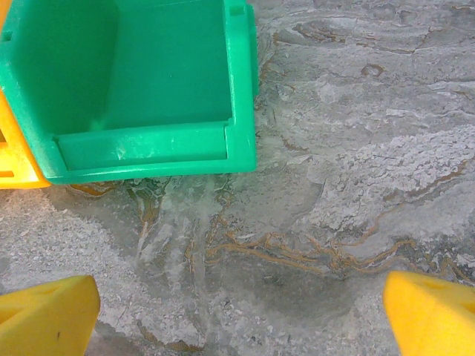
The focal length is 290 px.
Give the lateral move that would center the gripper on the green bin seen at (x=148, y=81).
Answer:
Best guess: 69 mm left.
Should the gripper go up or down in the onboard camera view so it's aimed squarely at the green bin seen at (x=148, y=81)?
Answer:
The gripper should go up.
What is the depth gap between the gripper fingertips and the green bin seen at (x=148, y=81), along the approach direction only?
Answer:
161 mm more.
